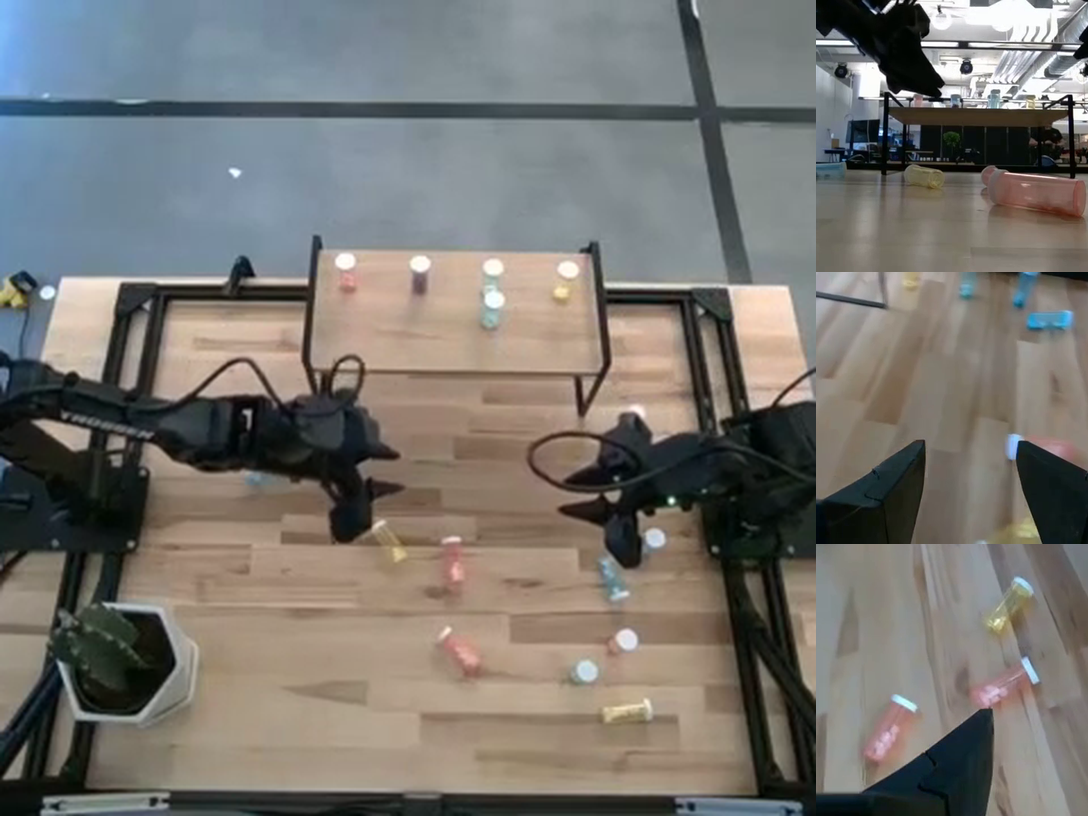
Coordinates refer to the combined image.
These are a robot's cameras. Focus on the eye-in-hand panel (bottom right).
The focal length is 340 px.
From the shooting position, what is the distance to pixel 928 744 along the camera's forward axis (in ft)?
1.112

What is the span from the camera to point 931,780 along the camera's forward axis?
0.065m

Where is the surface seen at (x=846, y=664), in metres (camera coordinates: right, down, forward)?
(-0.119, -0.019, 0.429)

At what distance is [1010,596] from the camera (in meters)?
0.364

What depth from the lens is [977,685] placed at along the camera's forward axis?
347 millimetres

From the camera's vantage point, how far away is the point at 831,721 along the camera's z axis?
1.304ft

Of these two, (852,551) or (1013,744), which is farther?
(852,551)

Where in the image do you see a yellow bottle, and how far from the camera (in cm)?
[1007, 605], 36.7 cm

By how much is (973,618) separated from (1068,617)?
10.7 centimetres

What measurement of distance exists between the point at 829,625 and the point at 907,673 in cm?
14.9

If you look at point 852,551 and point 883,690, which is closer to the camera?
point 883,690

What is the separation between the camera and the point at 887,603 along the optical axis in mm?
453

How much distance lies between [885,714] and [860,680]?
64mm

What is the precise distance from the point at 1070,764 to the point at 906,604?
0.277 meters

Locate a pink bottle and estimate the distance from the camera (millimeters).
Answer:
(1005, 687), 332 millimeters

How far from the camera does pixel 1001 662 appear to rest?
0.348 m

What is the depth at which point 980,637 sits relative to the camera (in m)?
0.372

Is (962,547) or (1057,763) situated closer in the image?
(1057,763)

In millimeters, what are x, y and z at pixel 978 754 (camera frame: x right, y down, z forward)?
(6, 17, 81)
